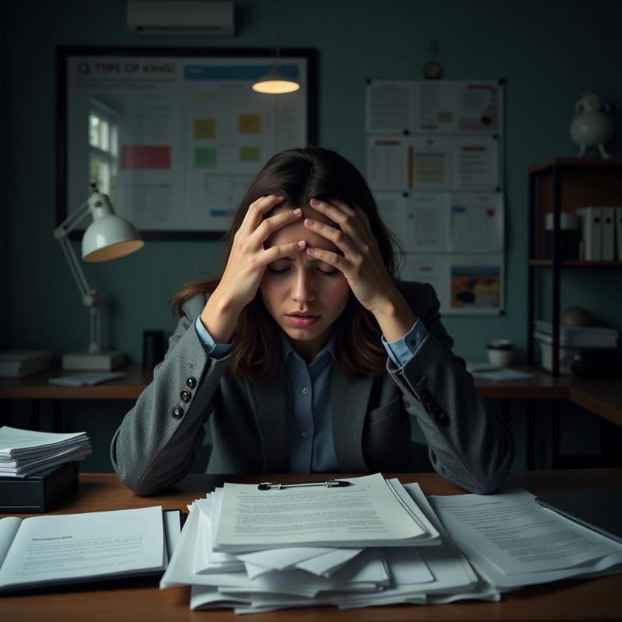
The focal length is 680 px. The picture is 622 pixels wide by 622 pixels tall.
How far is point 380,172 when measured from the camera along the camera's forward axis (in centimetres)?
308

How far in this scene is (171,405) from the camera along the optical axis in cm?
118

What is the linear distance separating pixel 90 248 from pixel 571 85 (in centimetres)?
225

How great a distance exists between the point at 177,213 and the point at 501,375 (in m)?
1.59

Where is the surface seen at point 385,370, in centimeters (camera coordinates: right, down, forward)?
(16, 12, 142)

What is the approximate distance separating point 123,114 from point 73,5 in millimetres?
513

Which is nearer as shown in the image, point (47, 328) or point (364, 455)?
point (364, 455)

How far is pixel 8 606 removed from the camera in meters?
0.76

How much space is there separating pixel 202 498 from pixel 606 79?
283 centimetres

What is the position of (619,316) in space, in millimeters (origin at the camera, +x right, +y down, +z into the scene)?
(1424, 23, 3119)

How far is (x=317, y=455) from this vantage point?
1444mm

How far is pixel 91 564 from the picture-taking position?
0.83 metres

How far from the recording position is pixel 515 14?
9.99 ft

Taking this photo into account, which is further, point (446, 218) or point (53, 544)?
point (446, 218)

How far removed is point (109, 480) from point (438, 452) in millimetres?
615

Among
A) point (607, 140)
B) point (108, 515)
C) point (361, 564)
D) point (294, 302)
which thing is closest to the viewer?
point (361, 564)

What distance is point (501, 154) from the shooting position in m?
3.08

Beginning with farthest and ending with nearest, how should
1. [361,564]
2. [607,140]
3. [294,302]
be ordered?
[607,140]
[294,302]
[361,564]

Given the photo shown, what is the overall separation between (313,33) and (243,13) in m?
0.32

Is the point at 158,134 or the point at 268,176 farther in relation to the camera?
the point at 158,134

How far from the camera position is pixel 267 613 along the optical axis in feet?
2.45

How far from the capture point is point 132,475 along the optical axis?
45.3 inches

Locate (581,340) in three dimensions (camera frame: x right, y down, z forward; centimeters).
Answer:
(113, 13, 282)
